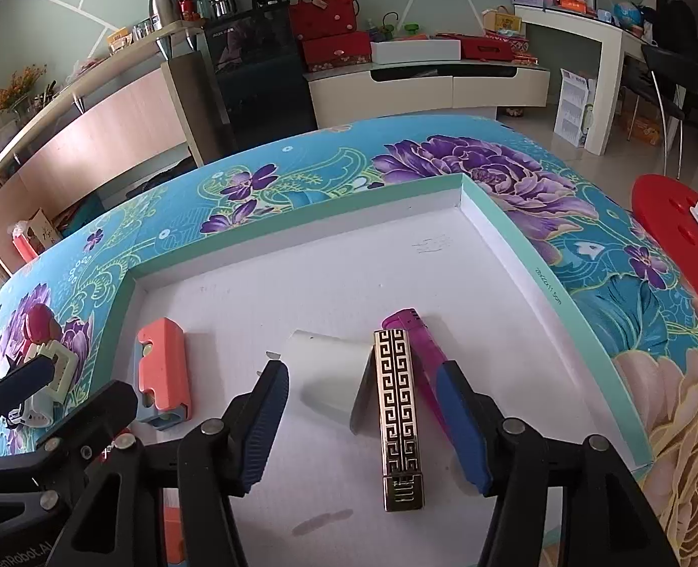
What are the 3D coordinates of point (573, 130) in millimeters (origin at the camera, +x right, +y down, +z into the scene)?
(1133, -792, 1122)

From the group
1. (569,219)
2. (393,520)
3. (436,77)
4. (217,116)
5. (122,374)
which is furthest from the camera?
(217,116)

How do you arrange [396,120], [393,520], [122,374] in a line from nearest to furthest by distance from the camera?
[393,520] < [122,374] < [396,120]

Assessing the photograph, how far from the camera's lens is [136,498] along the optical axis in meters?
0.045

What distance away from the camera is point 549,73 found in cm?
112.6

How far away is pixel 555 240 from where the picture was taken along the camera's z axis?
0.627ft

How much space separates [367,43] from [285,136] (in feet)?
1.932

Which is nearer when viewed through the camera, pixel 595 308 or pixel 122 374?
pixel 595 308

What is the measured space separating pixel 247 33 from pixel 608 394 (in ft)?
4.169

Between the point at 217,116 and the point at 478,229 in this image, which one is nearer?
the point at 478,229

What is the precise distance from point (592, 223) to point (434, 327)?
175 mm

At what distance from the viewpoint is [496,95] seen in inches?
47.52

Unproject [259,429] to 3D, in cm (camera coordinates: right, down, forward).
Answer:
(-2.6, 4.1, 7.8)

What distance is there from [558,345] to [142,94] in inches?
61.02

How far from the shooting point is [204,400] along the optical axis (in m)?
0.159

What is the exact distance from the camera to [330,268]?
211 millimetres

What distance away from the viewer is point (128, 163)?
1138 millimetres

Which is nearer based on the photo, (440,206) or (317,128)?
(440,206)

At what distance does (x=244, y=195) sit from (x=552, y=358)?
30.3 cm

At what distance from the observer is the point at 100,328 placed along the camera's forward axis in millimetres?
219

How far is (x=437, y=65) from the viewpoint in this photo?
1081 mm

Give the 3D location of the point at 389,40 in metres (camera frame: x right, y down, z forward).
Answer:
(0.168, -1.090, 1.061)

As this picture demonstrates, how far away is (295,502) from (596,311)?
20.3 cm
